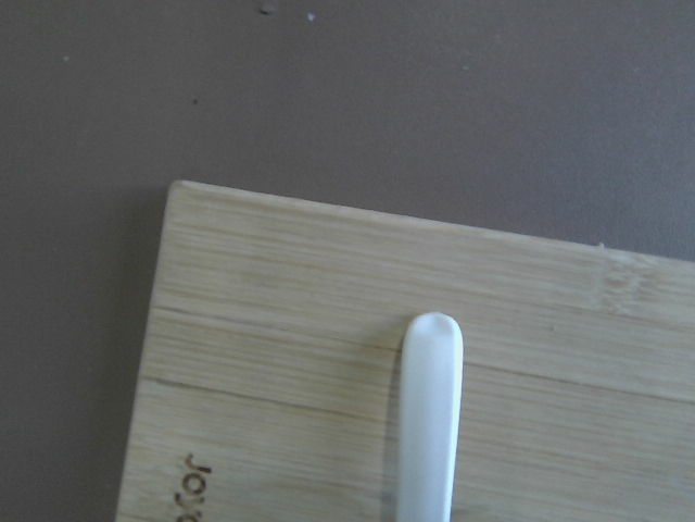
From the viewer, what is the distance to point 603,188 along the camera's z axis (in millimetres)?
166

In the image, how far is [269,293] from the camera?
0.157 meters

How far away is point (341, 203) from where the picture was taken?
17.0 centimetres

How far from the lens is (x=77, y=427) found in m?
0.176

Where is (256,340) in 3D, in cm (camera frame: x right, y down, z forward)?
(-2.9, 2.5, 15.7)

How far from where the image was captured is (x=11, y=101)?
6.93 inches

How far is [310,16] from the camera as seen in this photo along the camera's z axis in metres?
0.171

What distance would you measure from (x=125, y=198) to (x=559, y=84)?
0.152 metres

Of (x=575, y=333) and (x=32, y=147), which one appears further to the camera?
(x=32, y=147)

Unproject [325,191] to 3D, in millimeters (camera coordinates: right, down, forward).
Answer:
(-8, -23, 171)

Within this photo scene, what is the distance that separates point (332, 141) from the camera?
171 mm

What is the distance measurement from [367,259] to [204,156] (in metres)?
0.068

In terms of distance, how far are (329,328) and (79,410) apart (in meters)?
0.096

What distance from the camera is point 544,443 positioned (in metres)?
0.152

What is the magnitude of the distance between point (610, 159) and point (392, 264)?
82 mm

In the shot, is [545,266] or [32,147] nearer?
[545,266]

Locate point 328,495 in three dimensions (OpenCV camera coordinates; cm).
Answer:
(-0.6, 7.3, 15.5)

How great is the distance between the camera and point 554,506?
0.152m

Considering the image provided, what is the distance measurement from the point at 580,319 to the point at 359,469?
8.1cm

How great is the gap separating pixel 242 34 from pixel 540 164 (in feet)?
0.361

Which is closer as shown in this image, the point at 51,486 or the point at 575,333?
the point at 575,333
